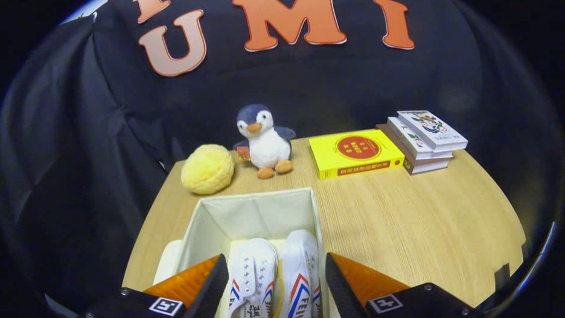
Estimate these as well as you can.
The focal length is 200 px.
| the desk seen at [413, 225] camera depth | 352 mm |
| distance camera to the storage box seen at [220, 218] | 321 mm |
| true distance the storage box seen at [220, 218] to the desk seen at [413, 225] | 414 mm |
| viewer distance to pixel [145, 72] | 635 mm |
| point-to-point distance pixel [179, 218]–pixel [422, 95] | 1044 mm |
| estimated depth of pixel [169, 247] | 391 mm |
| pixel [422, 95] z distance from camera | 654 mm |
| farther-by pixel [134, 194] vs pixel [401, 167] | 226 mm |
